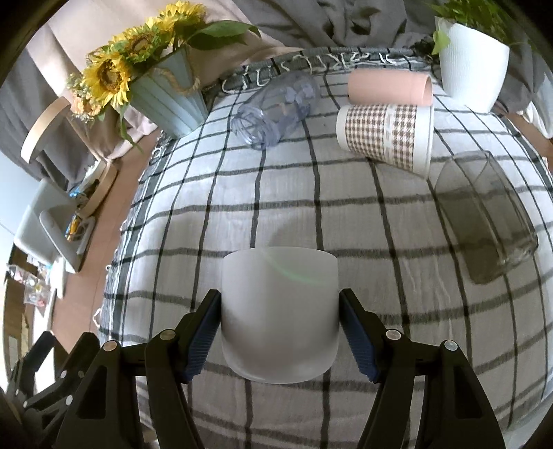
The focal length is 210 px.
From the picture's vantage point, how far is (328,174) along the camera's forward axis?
0.202m

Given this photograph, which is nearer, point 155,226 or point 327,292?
point 327,292

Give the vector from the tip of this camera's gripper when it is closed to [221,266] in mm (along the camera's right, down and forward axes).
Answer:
(-55, -10, 61)

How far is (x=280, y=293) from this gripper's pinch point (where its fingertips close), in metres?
0.043

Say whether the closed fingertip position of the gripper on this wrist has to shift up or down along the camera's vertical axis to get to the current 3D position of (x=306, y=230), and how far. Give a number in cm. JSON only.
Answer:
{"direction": "up", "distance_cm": 4.2}

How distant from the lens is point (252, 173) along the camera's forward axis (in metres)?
0.232

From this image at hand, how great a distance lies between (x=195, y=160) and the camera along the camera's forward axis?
0.944 ft

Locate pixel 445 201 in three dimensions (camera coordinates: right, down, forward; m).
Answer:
(0.153, -0.032, 0.150)

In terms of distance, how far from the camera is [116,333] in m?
0.191

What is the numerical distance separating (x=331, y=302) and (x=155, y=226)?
0.244 m

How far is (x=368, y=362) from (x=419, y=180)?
0.583ft

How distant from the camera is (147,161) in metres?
0.374

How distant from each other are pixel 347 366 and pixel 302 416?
0.051m

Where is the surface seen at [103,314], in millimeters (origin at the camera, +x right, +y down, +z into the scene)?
(-253, 111, 213)

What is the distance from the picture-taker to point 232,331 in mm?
92

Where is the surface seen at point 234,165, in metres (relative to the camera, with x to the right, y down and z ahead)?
(-0.056, -0.089, 0.251)

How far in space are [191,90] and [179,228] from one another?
0.257 meters

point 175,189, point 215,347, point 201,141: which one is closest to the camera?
point 215,347

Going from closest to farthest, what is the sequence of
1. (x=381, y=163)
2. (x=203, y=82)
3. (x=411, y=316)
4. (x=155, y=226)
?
(x=411, y=316) < (x=381, y=163) < (x=155, y=226) < (x=203, y=82)

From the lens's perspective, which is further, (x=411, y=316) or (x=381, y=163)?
(x=381, y=163)

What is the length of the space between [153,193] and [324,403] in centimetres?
34.1

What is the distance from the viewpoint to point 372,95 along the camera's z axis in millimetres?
196

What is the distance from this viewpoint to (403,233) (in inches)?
6.03

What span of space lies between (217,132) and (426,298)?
0.358 metres

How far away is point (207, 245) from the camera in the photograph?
0.206 meters

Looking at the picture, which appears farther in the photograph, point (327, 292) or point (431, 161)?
point (431, 161)

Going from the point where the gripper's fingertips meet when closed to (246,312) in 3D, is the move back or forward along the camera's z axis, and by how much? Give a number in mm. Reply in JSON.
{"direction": "back", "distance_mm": 40}
